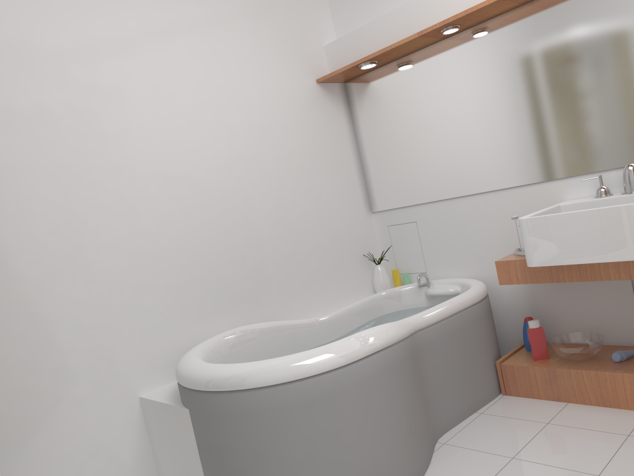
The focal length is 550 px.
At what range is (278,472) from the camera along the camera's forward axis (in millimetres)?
1973

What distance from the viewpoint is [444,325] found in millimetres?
2637

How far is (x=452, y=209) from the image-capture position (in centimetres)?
327

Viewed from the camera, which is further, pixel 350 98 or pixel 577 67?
pixel 350 98

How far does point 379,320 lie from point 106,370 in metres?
1.51

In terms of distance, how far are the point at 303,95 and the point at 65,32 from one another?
1.40 meters

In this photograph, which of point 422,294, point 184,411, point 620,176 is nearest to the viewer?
point 184,411

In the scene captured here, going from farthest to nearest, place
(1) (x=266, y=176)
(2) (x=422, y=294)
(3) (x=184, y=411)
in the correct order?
(2) (x=422, y=294), (1) (x=266, y=176), (3) (x=184, y=411)

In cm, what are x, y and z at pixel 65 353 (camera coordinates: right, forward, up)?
(-106, 232, -49)

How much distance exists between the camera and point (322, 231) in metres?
3.39

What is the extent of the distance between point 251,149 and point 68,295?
1257mm

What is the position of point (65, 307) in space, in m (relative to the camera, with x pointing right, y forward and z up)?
(-1.07, 2.34, -0.30)

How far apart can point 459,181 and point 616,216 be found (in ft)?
3.77

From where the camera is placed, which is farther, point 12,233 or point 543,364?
point 543,364

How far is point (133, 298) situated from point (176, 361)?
1.24 ft

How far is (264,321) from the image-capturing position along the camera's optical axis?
303cm

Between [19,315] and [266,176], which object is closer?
[19,315]

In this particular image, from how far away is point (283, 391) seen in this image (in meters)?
1.95

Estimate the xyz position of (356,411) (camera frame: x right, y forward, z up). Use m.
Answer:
(0.15, 2.01, -0.64)

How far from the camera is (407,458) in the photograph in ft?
7.05

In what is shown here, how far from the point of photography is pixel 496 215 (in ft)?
10.1

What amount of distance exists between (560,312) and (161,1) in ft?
8.64

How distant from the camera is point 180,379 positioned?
220cm
